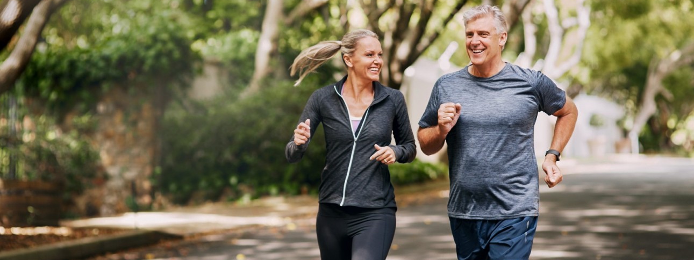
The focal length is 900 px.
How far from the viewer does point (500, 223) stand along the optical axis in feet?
14.3

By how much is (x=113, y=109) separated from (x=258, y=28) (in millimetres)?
7788

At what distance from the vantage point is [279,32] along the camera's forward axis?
19925mm

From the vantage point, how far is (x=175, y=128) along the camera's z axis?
1695 centimetres

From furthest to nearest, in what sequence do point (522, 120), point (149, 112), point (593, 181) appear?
point (593, 181) > point (149, 112) > point (522, 120)

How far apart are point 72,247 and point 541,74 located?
21.9 ft

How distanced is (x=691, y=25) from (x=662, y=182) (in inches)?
540

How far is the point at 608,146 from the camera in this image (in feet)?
194

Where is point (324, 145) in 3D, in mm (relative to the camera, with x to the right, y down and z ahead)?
(-432, 304, 17202)

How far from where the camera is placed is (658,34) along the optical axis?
1323 inches

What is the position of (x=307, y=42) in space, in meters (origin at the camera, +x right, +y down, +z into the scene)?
(-0.94, -2.07, 21.18)

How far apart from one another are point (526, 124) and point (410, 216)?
9.49 m

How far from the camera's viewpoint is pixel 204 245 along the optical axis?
10.8 m

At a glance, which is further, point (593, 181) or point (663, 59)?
point (663, 59)

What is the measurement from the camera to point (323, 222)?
4705mm

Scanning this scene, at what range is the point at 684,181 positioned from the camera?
70.1 feet

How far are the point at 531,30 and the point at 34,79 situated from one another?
19322 mm

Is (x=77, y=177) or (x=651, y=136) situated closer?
(x=77, y=177)

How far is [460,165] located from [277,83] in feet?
46.5

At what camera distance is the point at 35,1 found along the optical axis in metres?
9.89

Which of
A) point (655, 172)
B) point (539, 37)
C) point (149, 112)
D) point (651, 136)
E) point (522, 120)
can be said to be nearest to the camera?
point (522, 120)

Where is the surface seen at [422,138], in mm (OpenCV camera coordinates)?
(379, 45, 4528)

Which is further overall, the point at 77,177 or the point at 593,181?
the point at 593,181
